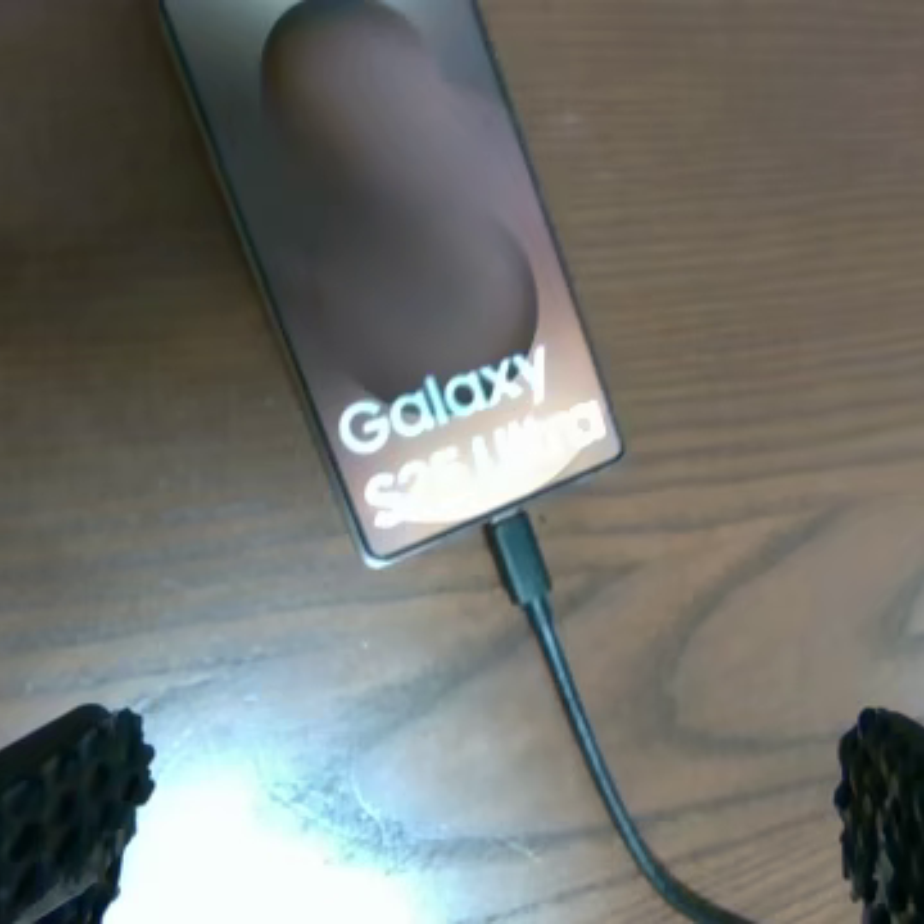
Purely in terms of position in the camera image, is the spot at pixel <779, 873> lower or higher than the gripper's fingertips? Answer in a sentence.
The spot at pixel <779, 873> is lower in the camera image.
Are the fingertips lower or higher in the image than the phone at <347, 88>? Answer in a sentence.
The fingertips are lower in the image.
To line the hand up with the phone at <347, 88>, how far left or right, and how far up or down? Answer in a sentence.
The in-plane displacement between the gripper axis and the phone at <347, 88> amounts to 3.5 cm left and 6.5 cm up.
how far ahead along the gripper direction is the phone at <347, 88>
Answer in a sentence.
In the gripper's forward direction, the gap from the tips to the phone at <347, 88> measures 15.0 cm.
